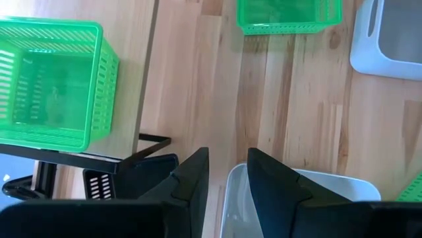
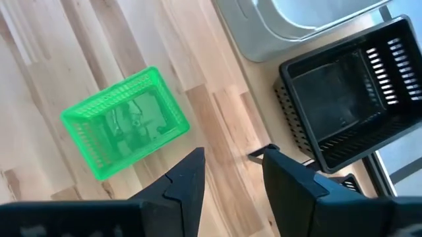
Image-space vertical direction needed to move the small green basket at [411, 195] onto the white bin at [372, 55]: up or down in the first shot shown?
Up
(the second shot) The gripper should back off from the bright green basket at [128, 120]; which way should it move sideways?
Right
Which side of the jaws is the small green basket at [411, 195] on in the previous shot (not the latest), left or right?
Right
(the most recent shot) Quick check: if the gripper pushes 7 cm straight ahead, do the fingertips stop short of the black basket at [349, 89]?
Yes
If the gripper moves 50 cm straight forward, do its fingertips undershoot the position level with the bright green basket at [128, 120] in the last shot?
No
